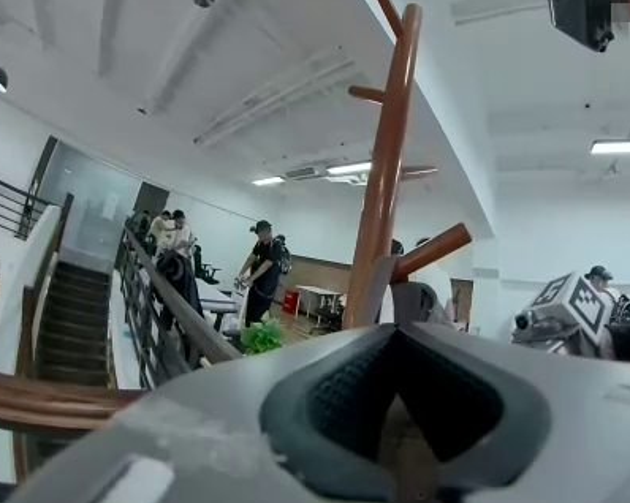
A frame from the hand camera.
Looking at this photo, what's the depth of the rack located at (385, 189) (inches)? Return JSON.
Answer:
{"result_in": 7.9}
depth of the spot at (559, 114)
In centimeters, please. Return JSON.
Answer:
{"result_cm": 148.7}
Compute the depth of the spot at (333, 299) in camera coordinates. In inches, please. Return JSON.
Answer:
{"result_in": 200.7}
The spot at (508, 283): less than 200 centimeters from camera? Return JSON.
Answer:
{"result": false}
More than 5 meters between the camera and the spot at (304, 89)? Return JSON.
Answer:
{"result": false}
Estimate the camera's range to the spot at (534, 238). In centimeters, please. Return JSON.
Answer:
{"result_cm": 258.6}
